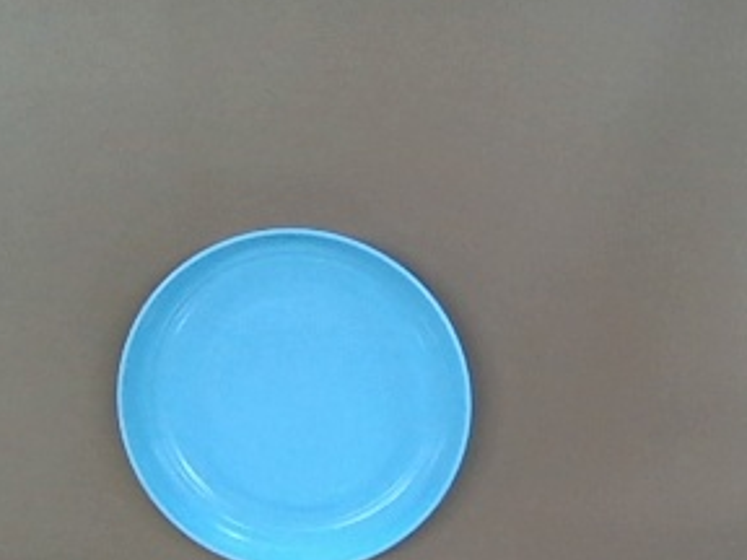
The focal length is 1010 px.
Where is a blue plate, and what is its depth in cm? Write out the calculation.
Location: (291, 377)
Endpoints: (118, 400), (470, 400)
Span in pixels = 470 - 118 = 352 px
Real span ≈ 20.1 cm
Depth = focal length * real span / span in pixels = 1010 * 20.1 / 352 = 57.7 cm
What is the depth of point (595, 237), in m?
0.566
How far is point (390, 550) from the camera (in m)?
0.609
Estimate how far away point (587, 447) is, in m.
0.593
